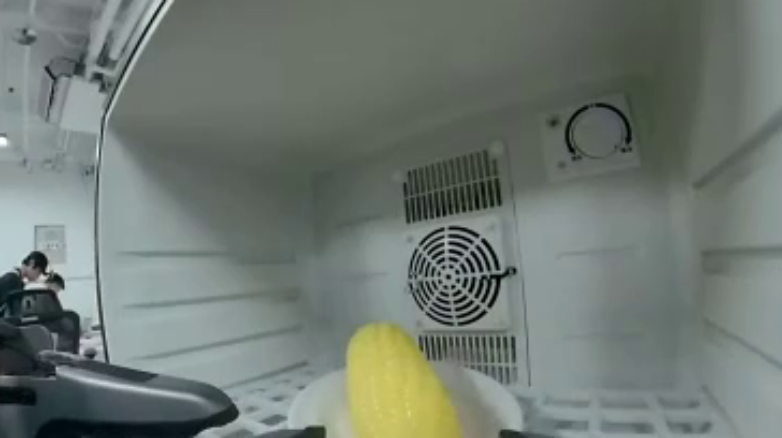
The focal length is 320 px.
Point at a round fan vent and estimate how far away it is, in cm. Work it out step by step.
Pixel: (456, 273)
Edge pixels: (428, 235), (483, 317)
Size in the image = sqrt((483 - 428)^2 + (317 - 235)^2) = 99 px
Actual size: about 8.1 cm
Distance from the camera = focal length * actual size / size in the image = 320 * 8.1 / 99 = 26.2 cm
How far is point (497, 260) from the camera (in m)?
0.242
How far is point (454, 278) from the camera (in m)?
0.258
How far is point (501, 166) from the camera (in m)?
0.240
